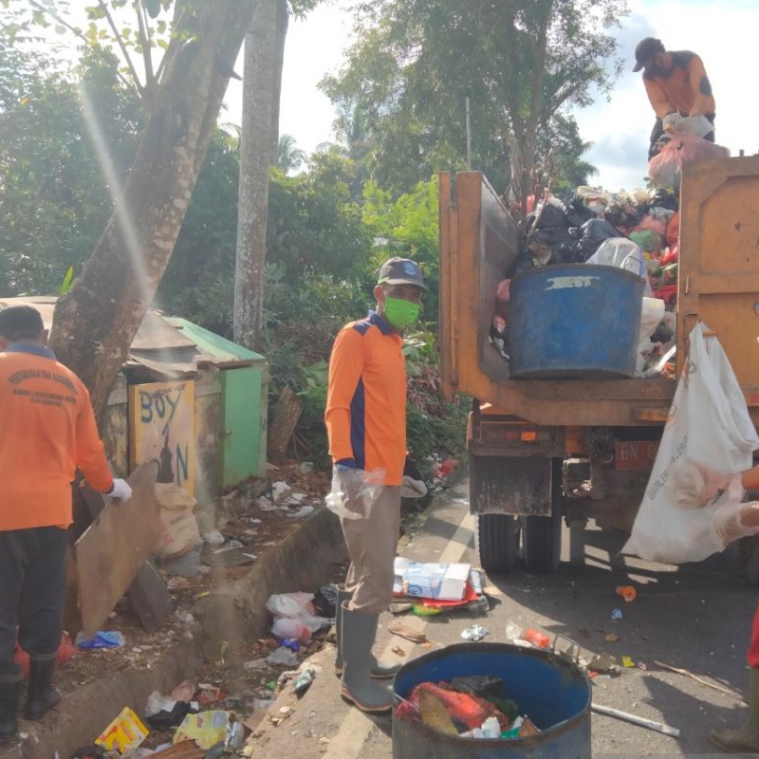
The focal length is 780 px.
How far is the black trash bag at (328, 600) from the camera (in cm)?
508.6
